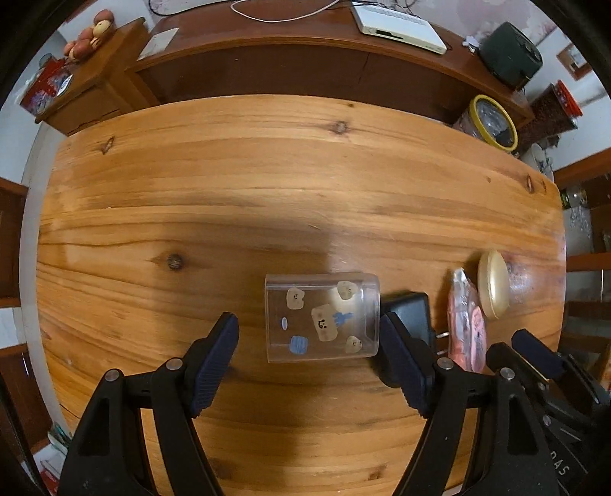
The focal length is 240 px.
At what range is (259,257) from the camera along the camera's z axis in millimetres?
140

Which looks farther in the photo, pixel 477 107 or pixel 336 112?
pixel 477 107

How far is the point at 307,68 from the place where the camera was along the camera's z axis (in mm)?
628

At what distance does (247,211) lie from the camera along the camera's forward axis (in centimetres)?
14.1

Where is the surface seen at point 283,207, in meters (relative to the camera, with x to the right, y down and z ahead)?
(-0.014, -0.029, 0.142)

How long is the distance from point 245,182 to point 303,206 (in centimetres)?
4.0

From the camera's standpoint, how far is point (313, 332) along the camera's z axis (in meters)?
0.11

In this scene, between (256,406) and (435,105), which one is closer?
(256,406)

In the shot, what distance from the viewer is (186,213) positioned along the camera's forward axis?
0.14m

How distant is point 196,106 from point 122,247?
12.1 centimetres

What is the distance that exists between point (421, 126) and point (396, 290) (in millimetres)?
133

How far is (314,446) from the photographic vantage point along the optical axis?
13.3 centimetres

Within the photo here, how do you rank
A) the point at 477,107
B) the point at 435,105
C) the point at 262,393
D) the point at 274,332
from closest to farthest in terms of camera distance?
1. the point at 274,332
2. the point at 262,393
3. the point at 477,107
4. the point at 435,105

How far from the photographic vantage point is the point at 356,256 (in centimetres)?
14.4

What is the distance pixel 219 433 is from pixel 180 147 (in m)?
0.21

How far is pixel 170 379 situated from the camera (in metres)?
0.06

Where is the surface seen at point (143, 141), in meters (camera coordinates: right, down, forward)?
(-0.131, -0.091, 0.138)

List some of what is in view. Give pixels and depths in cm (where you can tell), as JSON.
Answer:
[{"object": "clear sticker-printed box", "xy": [322, 316]}, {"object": "wooden table", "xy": [267, 171], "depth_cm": 14.3}]
